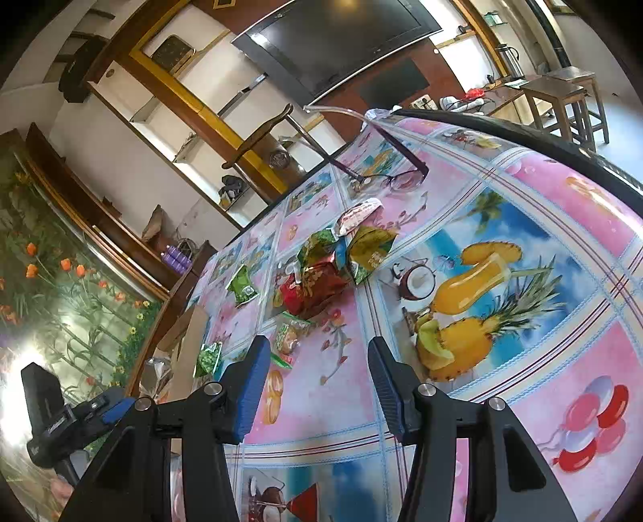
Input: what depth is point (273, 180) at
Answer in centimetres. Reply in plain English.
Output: From the viewpoint of this photo, point (273, 180) is 151.4 cm away.
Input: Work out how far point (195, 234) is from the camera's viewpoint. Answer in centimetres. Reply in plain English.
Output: Point (195, 234) appears at a camera distance of 178.7 cm.
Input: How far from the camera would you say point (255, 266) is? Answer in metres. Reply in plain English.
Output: The distance from the camera to point (255, 266) is 0.449 m.
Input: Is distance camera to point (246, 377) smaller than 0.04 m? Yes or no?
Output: no
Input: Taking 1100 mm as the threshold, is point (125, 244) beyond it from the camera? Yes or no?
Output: yes
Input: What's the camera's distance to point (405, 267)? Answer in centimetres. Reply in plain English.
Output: Point (405, 267) lies at roughly 19.1 cm from the camera.
